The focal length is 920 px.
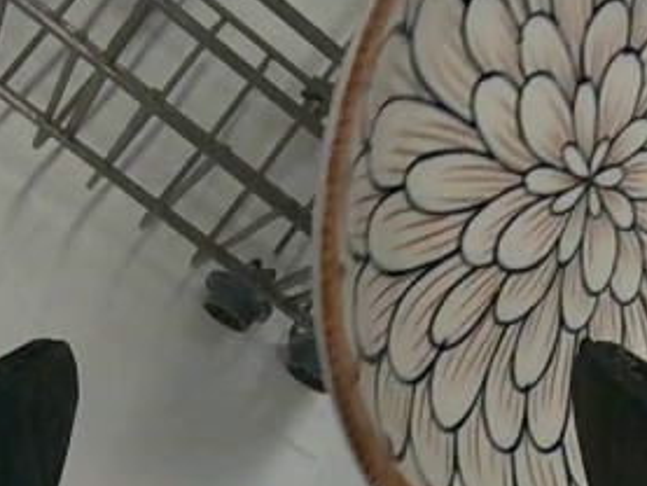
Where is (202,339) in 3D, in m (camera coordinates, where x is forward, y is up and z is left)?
(0.448, -0.047, 0.059)

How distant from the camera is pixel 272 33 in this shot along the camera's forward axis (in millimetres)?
488

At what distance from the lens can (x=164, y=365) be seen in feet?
1.437

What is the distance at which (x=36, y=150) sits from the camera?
0.435 meters

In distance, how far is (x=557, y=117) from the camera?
8.98 inches

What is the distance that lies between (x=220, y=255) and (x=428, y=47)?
249 millimetres

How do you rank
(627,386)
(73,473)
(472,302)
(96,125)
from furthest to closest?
(96,125), (73,473), (472,302), (627,386)

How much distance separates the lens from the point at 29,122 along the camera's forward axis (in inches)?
17.20

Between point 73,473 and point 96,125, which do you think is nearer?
point 73,473

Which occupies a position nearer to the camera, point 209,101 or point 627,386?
point 627,386

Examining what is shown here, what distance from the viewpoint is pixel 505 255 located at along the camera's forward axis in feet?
0.749

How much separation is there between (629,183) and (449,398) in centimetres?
8.1

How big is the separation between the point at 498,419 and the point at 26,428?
0.435ft

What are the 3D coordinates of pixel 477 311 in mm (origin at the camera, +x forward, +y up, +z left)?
(225, -17, -38)

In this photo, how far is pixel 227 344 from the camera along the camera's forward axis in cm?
45.2

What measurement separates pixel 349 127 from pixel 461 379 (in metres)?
0.080

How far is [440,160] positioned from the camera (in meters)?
0.207

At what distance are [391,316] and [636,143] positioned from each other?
0.092 metres

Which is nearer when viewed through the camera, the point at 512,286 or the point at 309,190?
the point at 512,286

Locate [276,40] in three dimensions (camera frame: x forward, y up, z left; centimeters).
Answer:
(48.7, 10.7, 2.4)

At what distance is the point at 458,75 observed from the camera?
20.4 cm

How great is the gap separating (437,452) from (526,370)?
0.040 metres

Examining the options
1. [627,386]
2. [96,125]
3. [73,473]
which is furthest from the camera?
[96,125]
